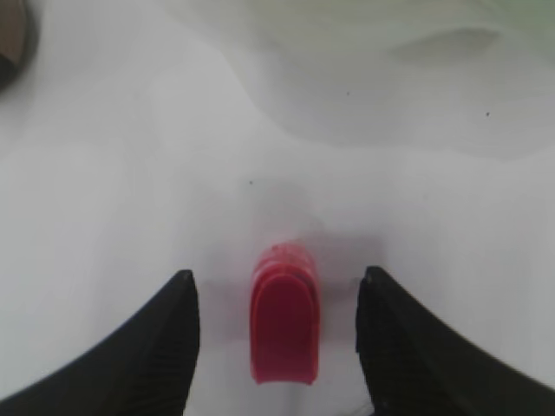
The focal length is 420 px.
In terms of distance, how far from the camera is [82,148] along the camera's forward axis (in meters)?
0.150

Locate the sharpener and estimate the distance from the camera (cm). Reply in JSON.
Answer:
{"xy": [285, 325], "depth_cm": 11.4}

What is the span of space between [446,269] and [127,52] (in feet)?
0.433

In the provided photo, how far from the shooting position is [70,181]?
150 mm

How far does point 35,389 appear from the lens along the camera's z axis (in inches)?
2.63

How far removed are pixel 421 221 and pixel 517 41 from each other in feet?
0.223

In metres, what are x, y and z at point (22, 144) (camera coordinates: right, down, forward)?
(-0.090, -0.016, 0.151)

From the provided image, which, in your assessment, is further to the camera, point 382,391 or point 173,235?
point 173,235

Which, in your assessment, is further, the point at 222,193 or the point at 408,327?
the point at 222,193

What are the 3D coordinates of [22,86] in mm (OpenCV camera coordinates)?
(-90, -37, 151)

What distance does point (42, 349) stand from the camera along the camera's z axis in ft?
0.493

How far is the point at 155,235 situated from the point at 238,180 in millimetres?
35

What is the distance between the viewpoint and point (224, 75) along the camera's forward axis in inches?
5.81

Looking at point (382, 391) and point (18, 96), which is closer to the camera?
point (382, 391)

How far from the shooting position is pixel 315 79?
14.6cm

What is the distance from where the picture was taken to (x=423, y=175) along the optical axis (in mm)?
144

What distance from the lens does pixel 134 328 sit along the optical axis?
86 mm

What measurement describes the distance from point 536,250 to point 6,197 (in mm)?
183
